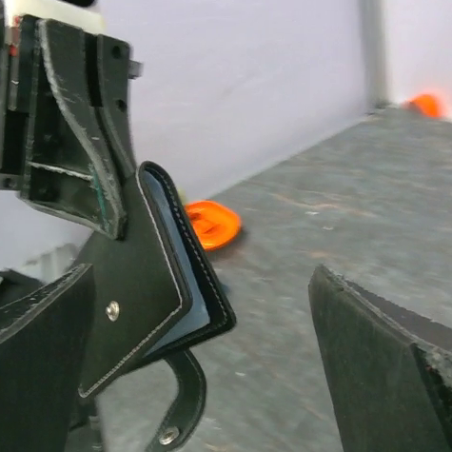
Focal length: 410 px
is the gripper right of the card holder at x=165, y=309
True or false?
true
